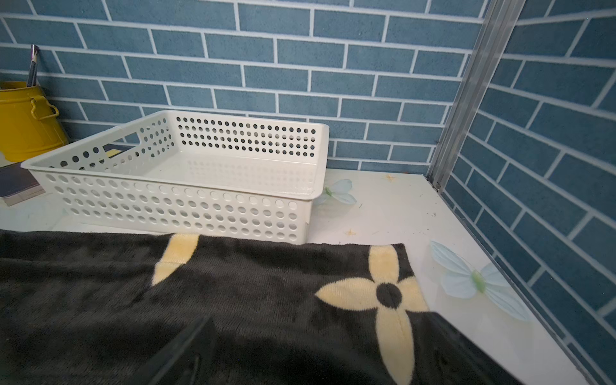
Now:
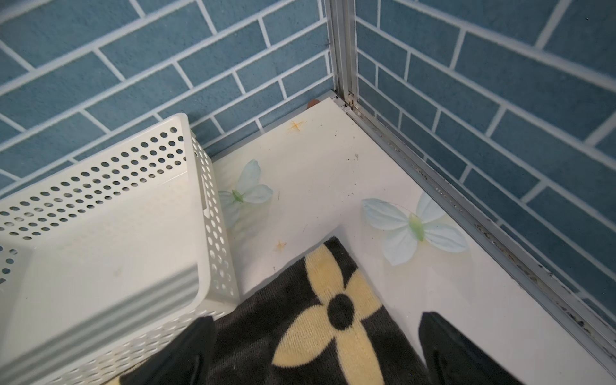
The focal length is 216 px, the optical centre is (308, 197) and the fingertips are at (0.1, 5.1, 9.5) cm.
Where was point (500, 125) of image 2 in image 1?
[585, 230]
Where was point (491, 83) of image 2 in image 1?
[581, 193]
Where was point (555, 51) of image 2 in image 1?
out of view
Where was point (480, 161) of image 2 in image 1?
[556, 263]
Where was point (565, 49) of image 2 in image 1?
out of view
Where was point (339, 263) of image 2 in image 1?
[399, 263]
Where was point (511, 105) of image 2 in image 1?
[598, 213]
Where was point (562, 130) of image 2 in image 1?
out of view
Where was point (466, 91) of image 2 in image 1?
[555, 197]
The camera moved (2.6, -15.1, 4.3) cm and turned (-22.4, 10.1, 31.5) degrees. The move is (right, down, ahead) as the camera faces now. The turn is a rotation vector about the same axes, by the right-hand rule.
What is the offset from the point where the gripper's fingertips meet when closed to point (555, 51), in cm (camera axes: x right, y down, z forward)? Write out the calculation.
In image 1: out of view, so can't triangulate
Depth by eye ≈ 15.3 cm
Right of the camera ≈ 17.5 cm
Down from the camera ≈ -9.7 cm
From the fingertips = (right, down, depth) − fingertips = (17.5, -9.7, 15.3) − (0.1, 5.1, 9.5) = (17.4, -14.8, 5.8) cm
Would the fingertips close on that exact spot? no
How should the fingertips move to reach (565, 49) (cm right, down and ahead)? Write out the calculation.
In image 1: out of view, so can't triangulate
Depth by eye ≈ 14.8 cm
Right of the camera ≈ 17.6 cm
Down from the camera ≈ -9.5 cm
From the fingertips = (right, down, depth) − fingertips = (17.6, -9.5, 14.8) − (0.1, 5.1, 9.5) = (17.5, -14.6, 5.3) cm
Would the fingertips close on that exact spot? no
